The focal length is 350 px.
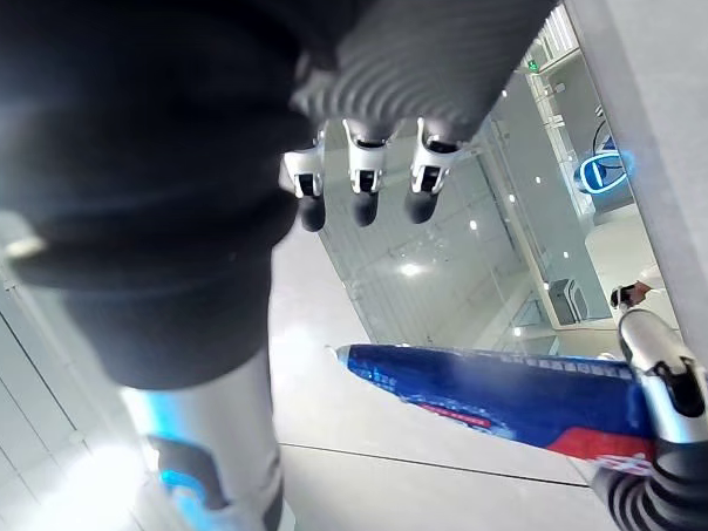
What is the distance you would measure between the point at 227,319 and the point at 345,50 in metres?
0.053

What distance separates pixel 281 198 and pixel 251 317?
0.97 inches

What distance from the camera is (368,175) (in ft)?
0.564

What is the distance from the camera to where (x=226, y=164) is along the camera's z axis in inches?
2.06

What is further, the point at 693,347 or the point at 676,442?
the point at 693,347

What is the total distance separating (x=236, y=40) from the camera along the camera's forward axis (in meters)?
0.044

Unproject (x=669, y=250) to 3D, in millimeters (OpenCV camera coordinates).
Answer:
(456, -22, 515)

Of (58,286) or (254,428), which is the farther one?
(254,428)

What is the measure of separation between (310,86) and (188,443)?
0.074 meters

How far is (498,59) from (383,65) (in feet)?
0.082

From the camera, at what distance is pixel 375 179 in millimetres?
176

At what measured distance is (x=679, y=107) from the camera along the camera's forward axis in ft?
1.508

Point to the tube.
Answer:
[499,396]

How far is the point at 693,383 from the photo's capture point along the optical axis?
16.7 cm

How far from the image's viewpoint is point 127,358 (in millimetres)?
55

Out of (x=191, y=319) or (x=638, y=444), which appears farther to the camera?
(x=638, y=444)

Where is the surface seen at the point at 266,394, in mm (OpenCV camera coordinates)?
(-20, 30, 82)

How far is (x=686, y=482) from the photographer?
0.543 feet
